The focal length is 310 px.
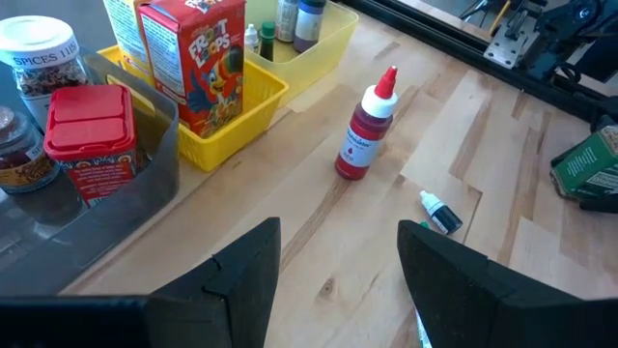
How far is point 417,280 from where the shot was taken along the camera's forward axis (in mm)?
90

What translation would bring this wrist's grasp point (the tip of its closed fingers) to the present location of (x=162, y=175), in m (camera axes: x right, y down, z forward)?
(-0.121, -0.020, 0.122)

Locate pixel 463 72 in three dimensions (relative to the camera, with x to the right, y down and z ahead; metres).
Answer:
(0.249, -0.170, 0.509)

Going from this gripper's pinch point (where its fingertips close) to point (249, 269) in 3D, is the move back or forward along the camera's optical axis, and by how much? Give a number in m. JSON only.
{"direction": "back", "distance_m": 0.039}

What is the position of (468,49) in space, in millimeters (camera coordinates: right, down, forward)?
(264, -213, 522)

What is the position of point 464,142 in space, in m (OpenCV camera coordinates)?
(0.194, -0.043, 0.394)

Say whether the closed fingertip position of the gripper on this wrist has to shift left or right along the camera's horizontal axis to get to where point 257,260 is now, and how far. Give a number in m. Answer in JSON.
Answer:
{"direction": "left", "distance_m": 0.023}

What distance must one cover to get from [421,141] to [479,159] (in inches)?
2.92

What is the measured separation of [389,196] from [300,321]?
151mm

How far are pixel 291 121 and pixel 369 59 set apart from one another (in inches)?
7.88

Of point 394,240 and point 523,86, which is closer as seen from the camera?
point 394,240

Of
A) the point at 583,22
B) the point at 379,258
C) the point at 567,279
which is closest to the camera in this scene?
the point at 379,258

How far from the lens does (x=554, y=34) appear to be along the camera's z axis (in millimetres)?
448

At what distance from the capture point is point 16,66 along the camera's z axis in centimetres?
19.3

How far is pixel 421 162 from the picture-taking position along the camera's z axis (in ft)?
1.167

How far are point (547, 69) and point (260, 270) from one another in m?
0.584

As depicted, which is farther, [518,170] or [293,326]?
[518,170]

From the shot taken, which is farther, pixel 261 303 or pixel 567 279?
pixel 567 279

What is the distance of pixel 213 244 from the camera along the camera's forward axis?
0.824ft

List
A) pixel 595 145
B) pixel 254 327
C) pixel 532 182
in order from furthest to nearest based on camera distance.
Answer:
pixel 532 182 > pixel 595 145 > pixel 254 327

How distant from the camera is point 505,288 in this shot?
0.199ft

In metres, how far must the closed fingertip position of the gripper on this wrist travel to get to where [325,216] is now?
0.179

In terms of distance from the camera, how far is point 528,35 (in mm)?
570

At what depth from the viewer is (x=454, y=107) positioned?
0.439 m

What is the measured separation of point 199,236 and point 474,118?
1.270 feet

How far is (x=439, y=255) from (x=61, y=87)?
25.4 cm

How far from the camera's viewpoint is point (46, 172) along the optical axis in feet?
0.791
